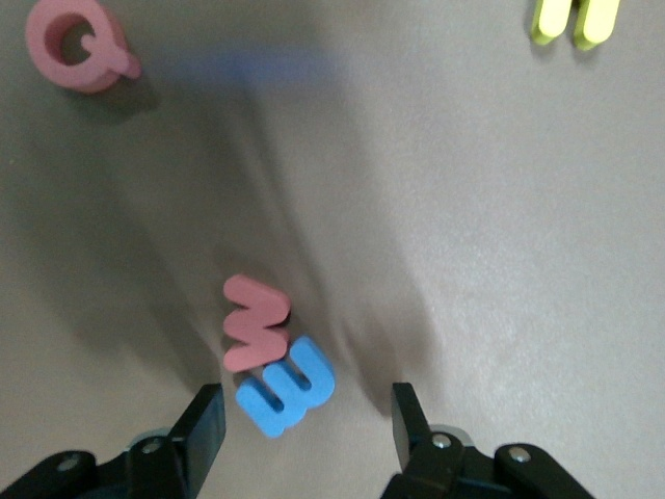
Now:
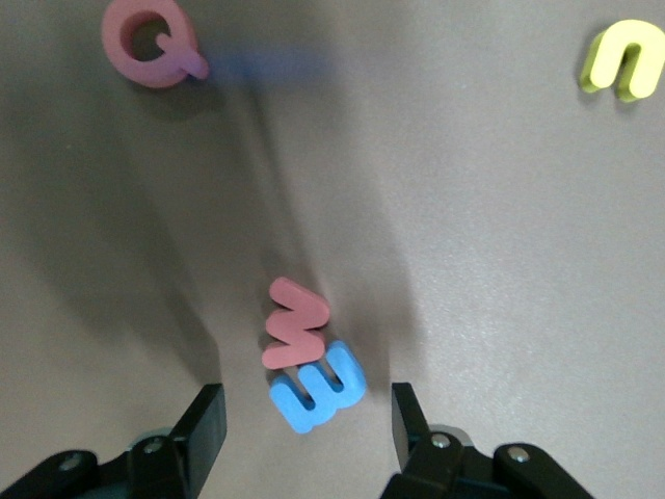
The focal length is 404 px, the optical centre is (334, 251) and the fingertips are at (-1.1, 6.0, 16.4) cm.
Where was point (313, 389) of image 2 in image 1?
[279, 389]
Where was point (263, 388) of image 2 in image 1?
[232, 391]
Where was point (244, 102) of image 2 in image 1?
[184, 97]
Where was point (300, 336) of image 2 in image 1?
[260, 334]
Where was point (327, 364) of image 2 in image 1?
[291, 362]
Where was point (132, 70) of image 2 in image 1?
[61, 75]
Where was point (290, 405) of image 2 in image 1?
[258, 408]
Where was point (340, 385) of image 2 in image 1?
[307, 383]
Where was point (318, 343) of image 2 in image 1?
[280, 341]
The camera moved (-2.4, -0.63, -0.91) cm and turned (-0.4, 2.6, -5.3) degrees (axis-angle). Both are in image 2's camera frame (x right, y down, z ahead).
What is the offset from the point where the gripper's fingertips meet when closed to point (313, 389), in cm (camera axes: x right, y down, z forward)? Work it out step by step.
Same point in image 1: (279, 389)
Lens distortion: small
Without the rotation = (279, 389) rotated by (0.4, -2.6, 5.3) degrees = (248, 380)
Disparity in x = 248 − 313 = -65 px
Pixels from centre = 248 − 334 = -86 px
Depth = (focal length × move right − pixels from centre × move ahead) / disparity = (404 × (-2.4) − (-86) × (-0.91)) / (-65) = (-969.6 − 78.26) / (-65) = -1047.86 / (-65) = 16.1 cm
Right of the camera = (x − centre x) × depth / focal length = (313 − 334) × 16.1 / 404 = -0.8 cm
Down from the camera = (y − centre y) × depth / focal length = (389 − 251) × 16.1 / 404 = 5.5 cm
Offset = (right, down, depth) − fingertips = (-0.8, 5.5, 16.1) − (-1.1, 6.0, 16.4) = (0.3, -0.5, -0.3) cm
If I closed now, would that point be between the fingertips? yes
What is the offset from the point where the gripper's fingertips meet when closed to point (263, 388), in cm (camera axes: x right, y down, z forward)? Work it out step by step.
Same point in image 1: (232, 391)
Lens distortion: small
Without the rotation = (232, 391) rotated by (0.4, -2.6, 5.3) degrees = (200, 379)
Disparity in x = 200 − 263 = -63 px
Pixels from centre = 200 − 334 = -134 px
Depth = (focal length × move right − pixels from centre × move ahead) / disparity = (404 × (-2.4) − (-134) × (-0.91)) / (-63) = (-969.6 − 121.94) / (-63) = -1091.54 / (-63) = 17.3 cm
Right of the camera = (x − centre x) × depth / focal length = (263 − 334) × 17.3 / 404 = -3.0 cm
Down from the camera = (y − centre y) × depth / focal length = (388 − 251) × 17.3 / 404 = 5.9 cm
Offset = (right, down, depth) − fingertips = (-3.0, 5.9, 17.3) − (-1.1, 6.0, 16.4) = (-1.9, -0.1, 0.9) cm
If I closed now, would that point be between the fingertips? maybe
